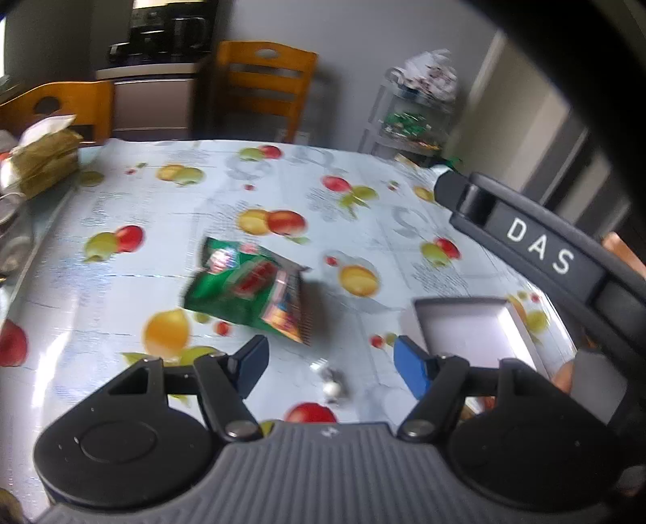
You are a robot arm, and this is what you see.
How much further from the lens than the fruit-print tablecloth @ column 169, row 225 is point column 510, row 136? Use m. Answer in JSON. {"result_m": 1.433}
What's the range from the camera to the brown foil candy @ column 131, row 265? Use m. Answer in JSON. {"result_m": null}
Give a pixel on the open white box, and its distance along the optical axis in m. Answer in JSON. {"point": [477, 327], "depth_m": 0.387}
How far away from the viewer does point column 301, row 48 sit? Use m. Answer in JSON. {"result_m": 1.084}
Roughly how far is the wrapped greenish packet @ column 246, row 285 from point column 553, row 107 in the actual scene? Use m. Answer in JSON. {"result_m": 2.501}
If I'm looking through this camera, how far away is point column 315, row 83? Use m. Answer in JSON. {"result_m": 1.229}
